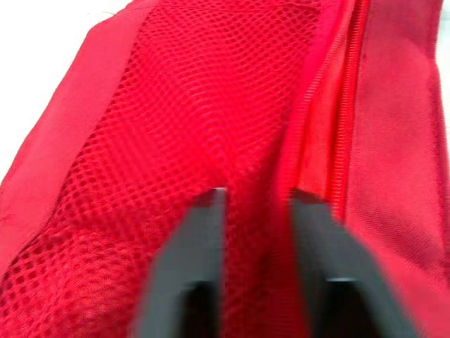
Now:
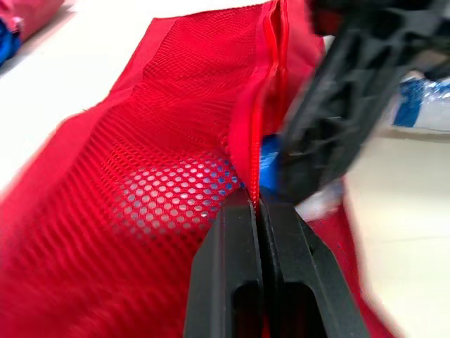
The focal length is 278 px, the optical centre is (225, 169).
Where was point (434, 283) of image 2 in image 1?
out of view
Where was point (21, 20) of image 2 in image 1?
out of view
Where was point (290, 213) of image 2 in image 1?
on the gripper
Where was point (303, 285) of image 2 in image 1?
on the gripper
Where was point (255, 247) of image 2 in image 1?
on the gripper
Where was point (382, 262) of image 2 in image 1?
out of view
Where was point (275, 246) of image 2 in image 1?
on the gripper
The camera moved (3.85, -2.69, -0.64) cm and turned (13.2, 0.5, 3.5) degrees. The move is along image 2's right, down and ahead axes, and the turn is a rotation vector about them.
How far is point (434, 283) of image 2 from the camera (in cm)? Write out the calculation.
In image 1: out of view, so can't triangulate
Estimated depth ≈ 9.7 cm
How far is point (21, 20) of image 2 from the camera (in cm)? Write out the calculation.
In image 1: out of view, so can't triangulate
Estimated depth ≈ 31.1 cm
